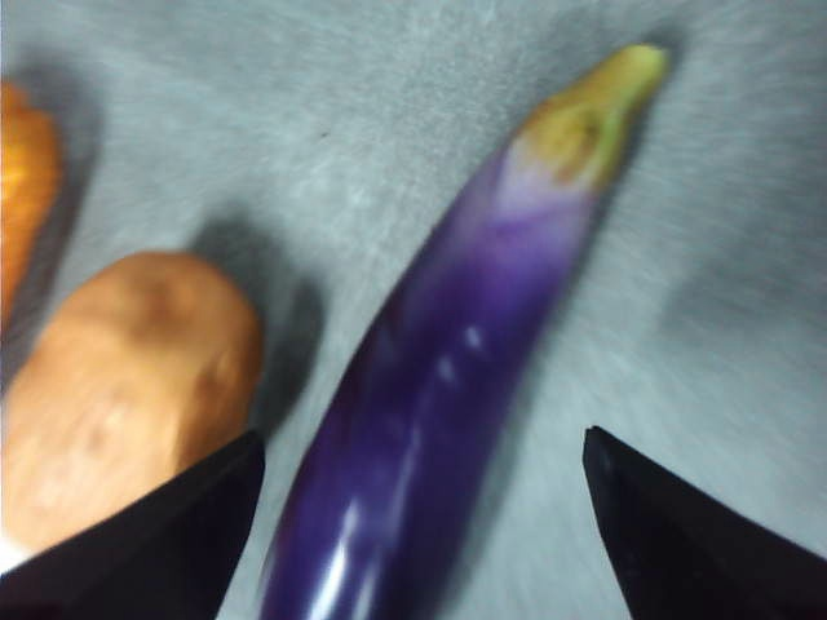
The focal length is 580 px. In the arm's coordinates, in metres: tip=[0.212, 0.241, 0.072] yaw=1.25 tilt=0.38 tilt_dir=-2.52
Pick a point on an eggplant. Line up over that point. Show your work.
Eggplant: at (433, 375)
Spot straight below the gripper: (433, 442)
Offset right in the picture ≈ -0.001 m
Offset up in the picture ≈ 0.015 m
Picture right, in the arm's axes = (cos(yaw), sin(yaw)) = (cos(1.25), sin(1.25)) = (0.315, 0.949)
Picture up, in the arm's axes = (-sin(yaw), cos(yaw)) = (-0.949, 0.315)
Move = offset right · picture right + offset up · picture up = -0.001 · (0.315, 0.949) + 0.015 · (-0.949, 0.315) = (-0.015, 0.004) m
Target = tip + move = (0.212, 0.241) + (-0.015, 0.004) = (0.197, 0.245) m
Distance to move = √((-0.015)² + 0.004²) = 0.016 m
Lined up to begin with (within 0.02 m)? 0.016 < 0.02, so yes
